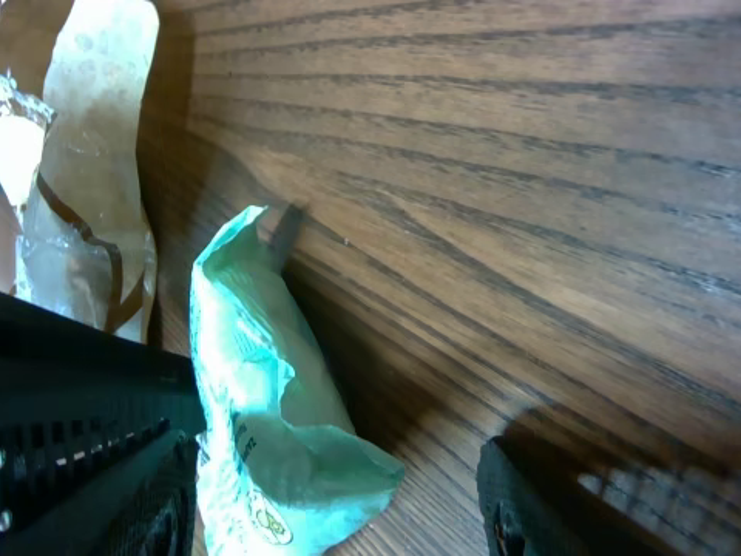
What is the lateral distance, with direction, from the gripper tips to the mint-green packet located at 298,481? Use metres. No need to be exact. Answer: 0.01 metres left
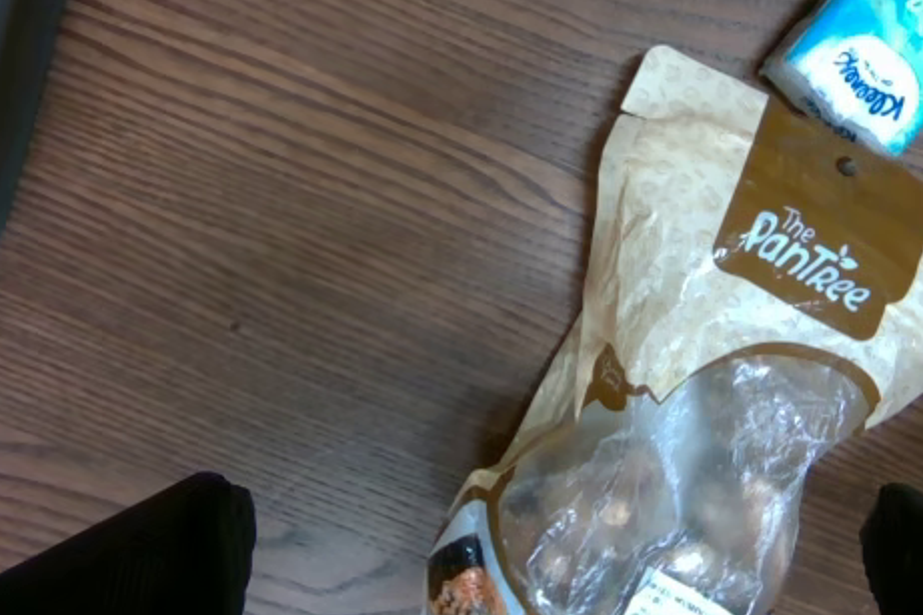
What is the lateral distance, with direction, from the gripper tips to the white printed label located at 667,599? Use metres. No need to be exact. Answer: 0.04 metres right
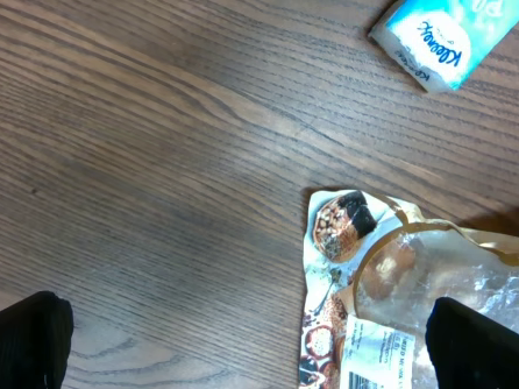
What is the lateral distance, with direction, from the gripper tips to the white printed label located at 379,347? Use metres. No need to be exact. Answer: 0.08 metres right
